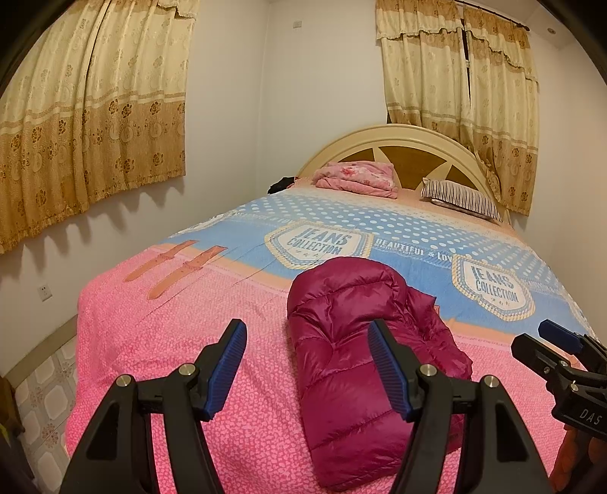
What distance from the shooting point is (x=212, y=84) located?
1.252 m

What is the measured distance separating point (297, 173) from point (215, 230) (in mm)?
1419

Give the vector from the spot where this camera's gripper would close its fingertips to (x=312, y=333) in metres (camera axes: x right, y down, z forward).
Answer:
(0.009, 0.058, 0.160)

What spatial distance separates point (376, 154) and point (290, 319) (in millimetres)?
1675

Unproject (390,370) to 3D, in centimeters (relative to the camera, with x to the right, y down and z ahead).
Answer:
(3.4, 4.3, 8.1)

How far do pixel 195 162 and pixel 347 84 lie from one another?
132.8 cm

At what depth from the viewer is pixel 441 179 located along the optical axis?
147.9 cm

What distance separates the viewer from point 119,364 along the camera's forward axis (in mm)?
250

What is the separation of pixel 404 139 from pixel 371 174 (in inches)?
19.36

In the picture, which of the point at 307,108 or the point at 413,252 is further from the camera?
the point at 307,108

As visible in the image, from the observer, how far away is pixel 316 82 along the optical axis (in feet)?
5.085

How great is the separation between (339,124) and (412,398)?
1978 mm

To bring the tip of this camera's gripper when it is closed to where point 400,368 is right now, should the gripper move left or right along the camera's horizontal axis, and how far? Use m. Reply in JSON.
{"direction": "right", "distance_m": 0.035}

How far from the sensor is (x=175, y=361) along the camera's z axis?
282 mm

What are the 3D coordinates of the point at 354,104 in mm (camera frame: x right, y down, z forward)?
(392, -1240, 1532)

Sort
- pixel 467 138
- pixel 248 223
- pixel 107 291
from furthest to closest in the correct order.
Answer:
pixel 467 138 → pixel 248 223 → pixel 107 291

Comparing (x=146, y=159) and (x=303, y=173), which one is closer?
(x=146, y=159)

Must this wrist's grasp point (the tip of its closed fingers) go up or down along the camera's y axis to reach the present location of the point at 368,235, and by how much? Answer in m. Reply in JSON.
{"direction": "up", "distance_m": 0.122}

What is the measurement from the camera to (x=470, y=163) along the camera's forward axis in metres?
1.312

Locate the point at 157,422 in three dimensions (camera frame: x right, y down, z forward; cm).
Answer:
(-18.5, 20.3, 19.6)

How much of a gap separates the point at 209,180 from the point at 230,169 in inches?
9.46

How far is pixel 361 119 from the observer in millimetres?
1569

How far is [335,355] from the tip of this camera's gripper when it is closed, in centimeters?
15.3

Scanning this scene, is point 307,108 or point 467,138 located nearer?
point 467,138

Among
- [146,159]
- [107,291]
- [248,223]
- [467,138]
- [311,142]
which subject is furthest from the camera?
[311,142]

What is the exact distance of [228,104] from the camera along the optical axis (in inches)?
58.12

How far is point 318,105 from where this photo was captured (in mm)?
1642
